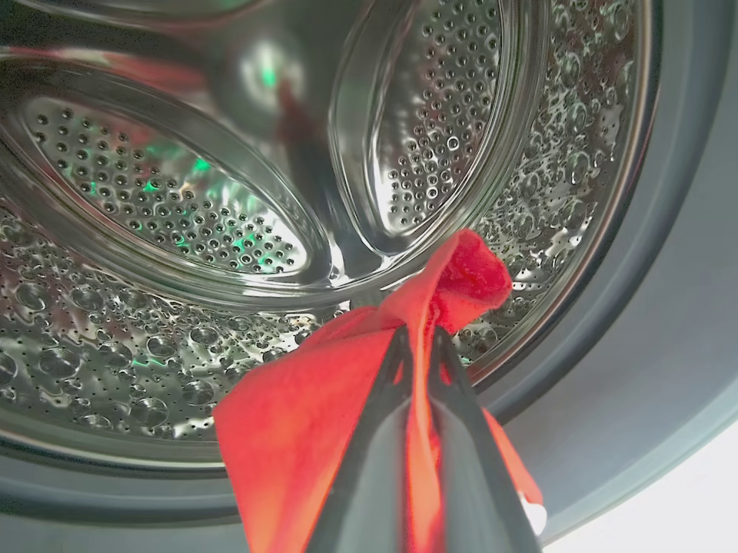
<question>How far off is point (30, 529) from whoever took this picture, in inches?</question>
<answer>Looks like 6.5 inches.</answer>
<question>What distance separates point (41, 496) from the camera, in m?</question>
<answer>That's 0.174 metres.</answer>
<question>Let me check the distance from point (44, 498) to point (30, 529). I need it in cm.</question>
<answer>The distance is about 1.3 centimetres.</answer>
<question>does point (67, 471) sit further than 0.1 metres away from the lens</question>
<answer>yes</answer>
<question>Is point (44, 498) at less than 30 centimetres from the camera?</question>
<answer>yes</answer>
